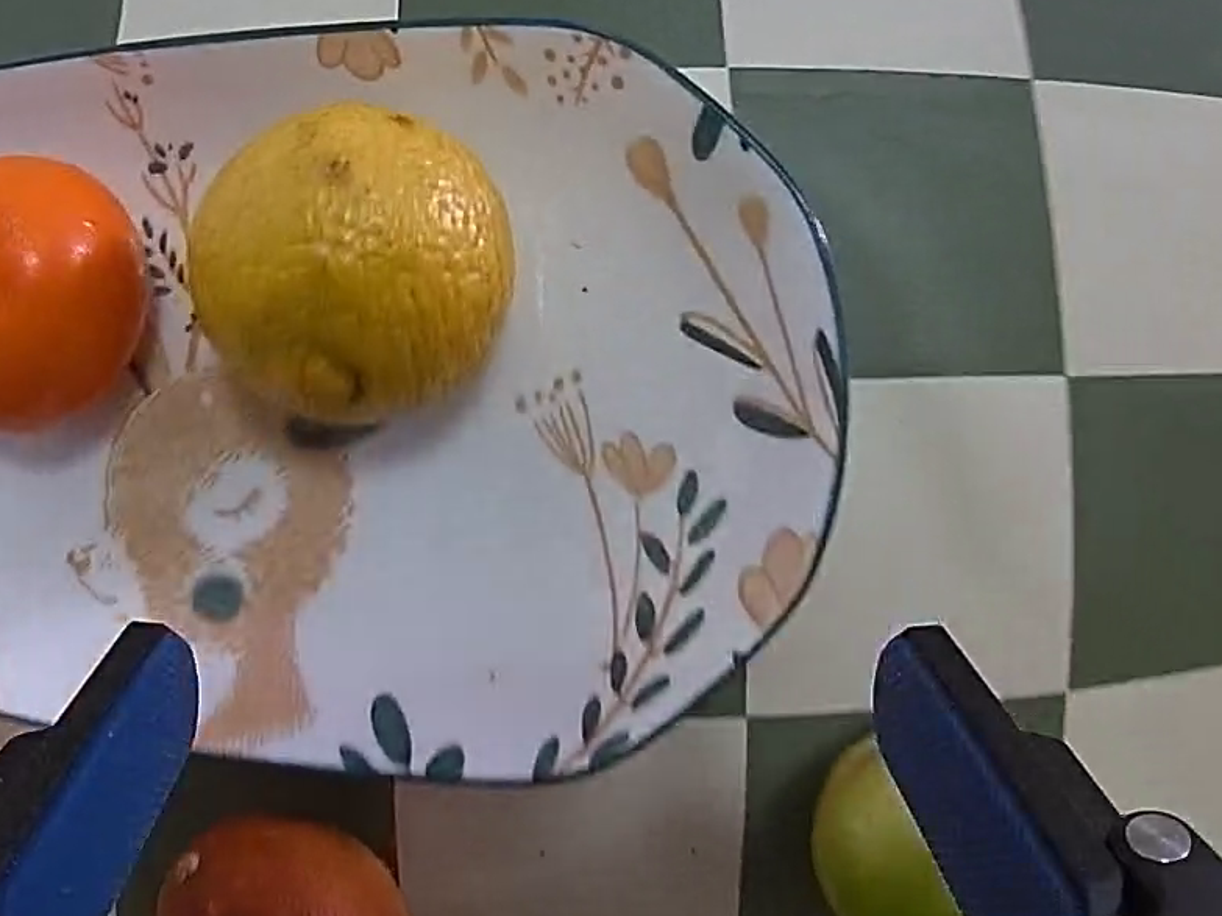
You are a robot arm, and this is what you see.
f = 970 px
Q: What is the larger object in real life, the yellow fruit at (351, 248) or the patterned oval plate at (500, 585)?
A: the patterned oval plate
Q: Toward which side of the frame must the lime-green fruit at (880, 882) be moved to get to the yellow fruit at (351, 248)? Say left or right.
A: left
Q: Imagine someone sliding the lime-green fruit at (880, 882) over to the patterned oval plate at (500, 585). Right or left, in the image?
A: left
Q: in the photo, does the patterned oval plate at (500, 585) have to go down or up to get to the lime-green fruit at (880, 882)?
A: down
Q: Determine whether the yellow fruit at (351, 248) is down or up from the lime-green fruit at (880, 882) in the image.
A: up
